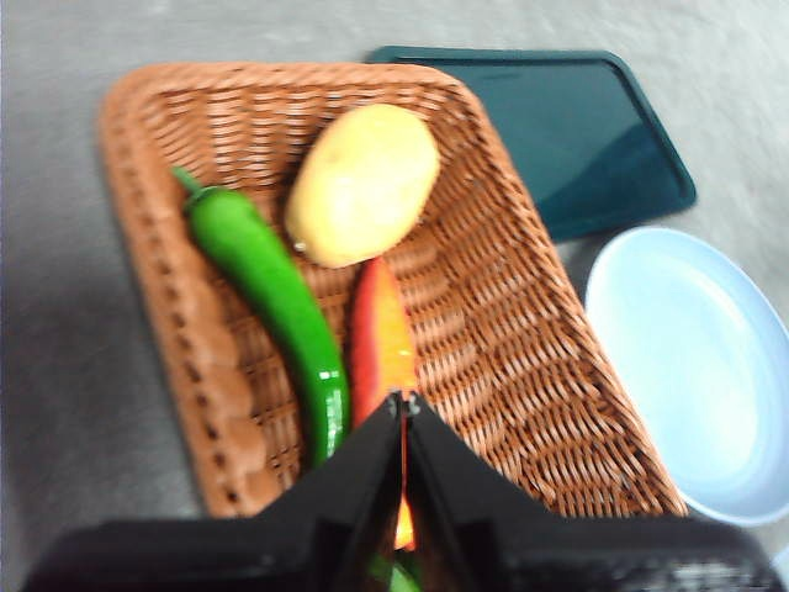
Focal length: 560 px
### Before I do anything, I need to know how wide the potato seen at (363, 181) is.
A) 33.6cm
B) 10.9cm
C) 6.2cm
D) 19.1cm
C

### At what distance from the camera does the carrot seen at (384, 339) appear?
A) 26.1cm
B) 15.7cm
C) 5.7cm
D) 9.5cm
A

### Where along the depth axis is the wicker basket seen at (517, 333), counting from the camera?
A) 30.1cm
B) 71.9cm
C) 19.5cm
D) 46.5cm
A

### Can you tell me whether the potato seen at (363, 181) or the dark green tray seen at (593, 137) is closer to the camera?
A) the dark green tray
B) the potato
B

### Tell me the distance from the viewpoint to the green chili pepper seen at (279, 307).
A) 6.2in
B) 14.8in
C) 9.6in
C

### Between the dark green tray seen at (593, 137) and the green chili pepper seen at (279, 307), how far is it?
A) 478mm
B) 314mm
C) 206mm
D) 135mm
B

